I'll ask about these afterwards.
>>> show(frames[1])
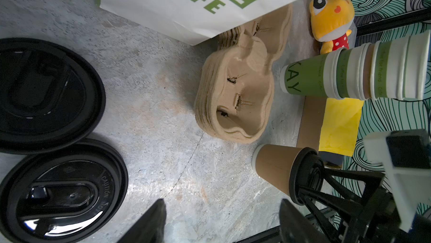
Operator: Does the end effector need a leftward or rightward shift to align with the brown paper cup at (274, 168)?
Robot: Right
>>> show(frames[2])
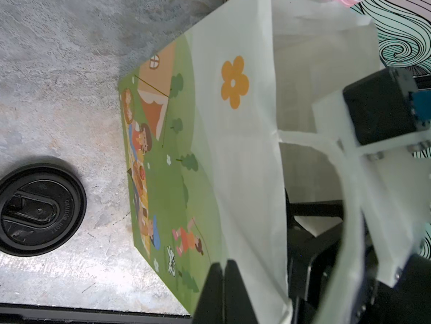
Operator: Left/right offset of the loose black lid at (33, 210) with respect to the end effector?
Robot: Left by 19.3cm
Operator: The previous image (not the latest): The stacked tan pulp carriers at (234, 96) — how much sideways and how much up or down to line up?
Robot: Right by 2.1cm and up by 0.3cm
